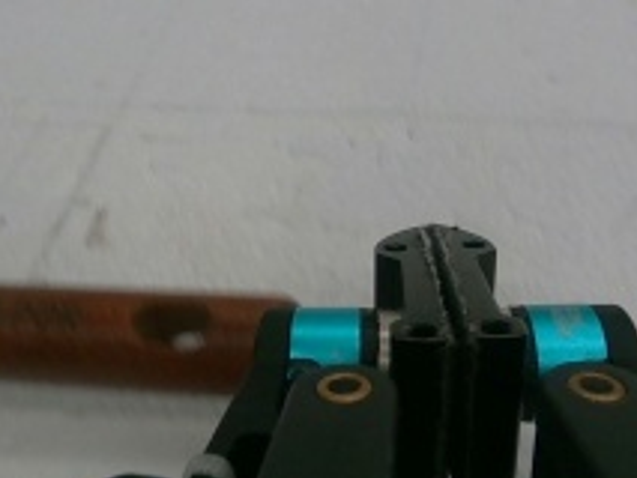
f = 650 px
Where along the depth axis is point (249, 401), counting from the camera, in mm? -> Depth: 76 mm.
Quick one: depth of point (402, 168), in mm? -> Close to 147 mm.
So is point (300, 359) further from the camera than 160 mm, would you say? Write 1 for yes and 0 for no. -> 0
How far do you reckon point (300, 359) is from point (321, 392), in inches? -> Close to 0.5 in.
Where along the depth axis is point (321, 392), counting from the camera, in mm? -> About 68 mm.
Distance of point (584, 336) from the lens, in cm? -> It's roughly 7.8 cm from the lens.
